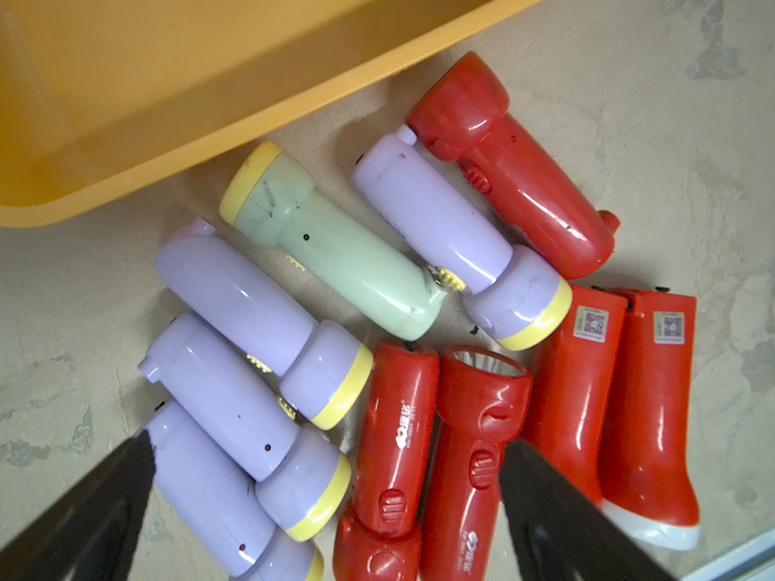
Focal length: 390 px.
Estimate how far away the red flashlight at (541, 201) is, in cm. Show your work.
Actual span ~ 11.9 cm
Opposite edges: (437, 83), (599, 267)
Span in pixels = sqrt((599 - 437)**2 + (267 - 83)**2) = 245 px
Distance from the camera = focal length * actual span / span in pixels = 390 * 11.9 / 245 = 18.9 cm
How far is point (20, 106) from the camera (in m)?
0.209
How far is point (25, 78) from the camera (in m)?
0.213
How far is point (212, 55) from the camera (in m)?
0.217
